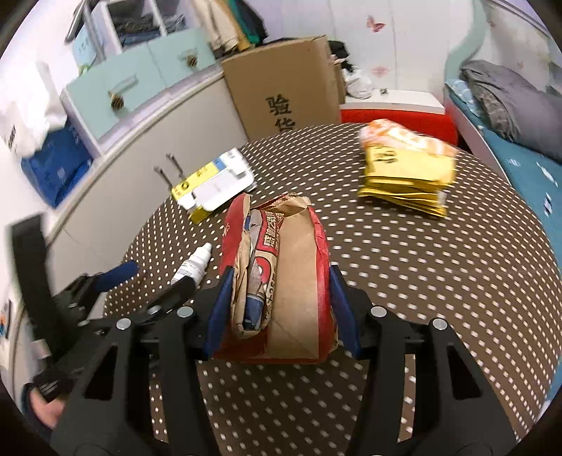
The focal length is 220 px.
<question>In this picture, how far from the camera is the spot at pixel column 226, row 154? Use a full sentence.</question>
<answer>The estimated depth of the spot at pixel column 226, row 154 from the camera is 10 in.</answer>
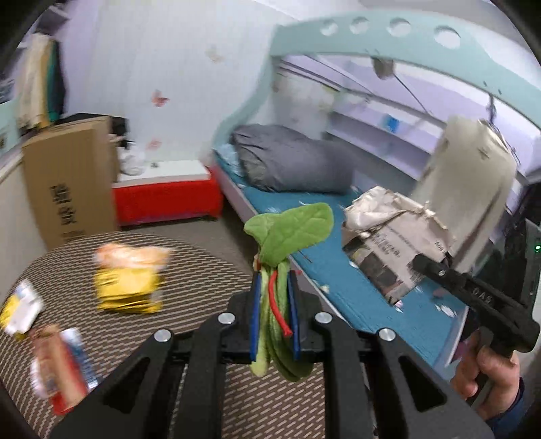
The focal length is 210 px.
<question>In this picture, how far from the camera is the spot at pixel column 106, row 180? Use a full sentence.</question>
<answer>The estimated depth of the spot at pixel column 106, row 180 from the camera is 30 in.</answer>
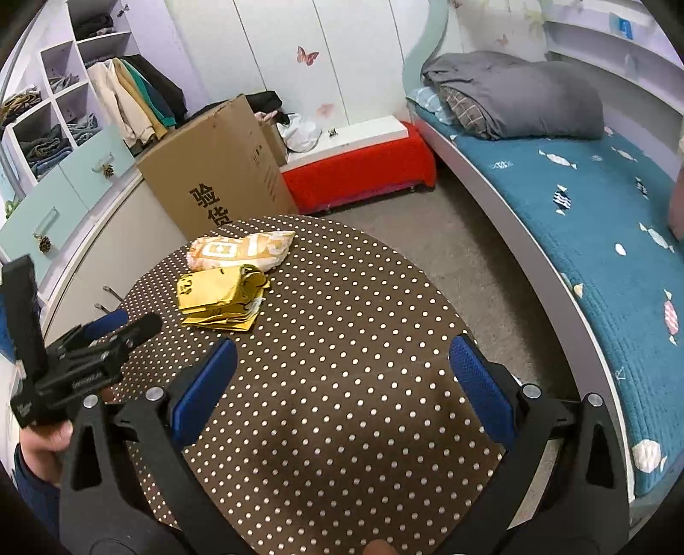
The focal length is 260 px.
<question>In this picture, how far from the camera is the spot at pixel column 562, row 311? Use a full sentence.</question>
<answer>The estimated depth of the spot at pixel column 562, row 311 from the camera is 18 in.</answer>
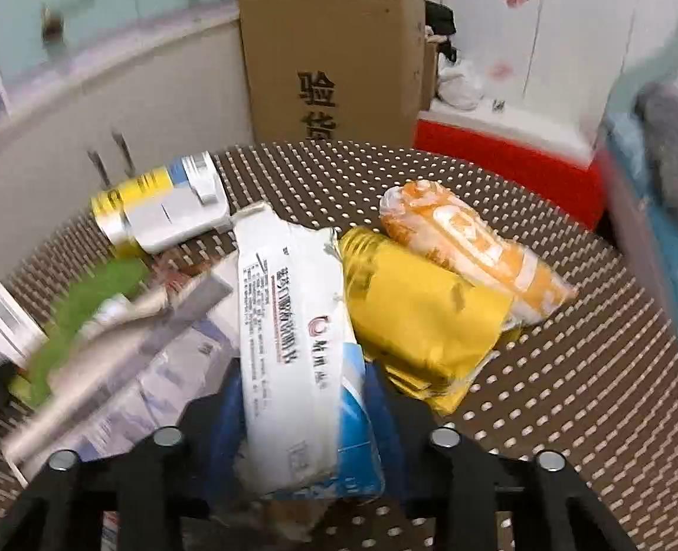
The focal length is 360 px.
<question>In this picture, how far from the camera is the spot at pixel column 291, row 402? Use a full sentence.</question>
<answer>The estimated depth of the spot at pixel column 291, row 402 from the camera is 4 in.</answer>
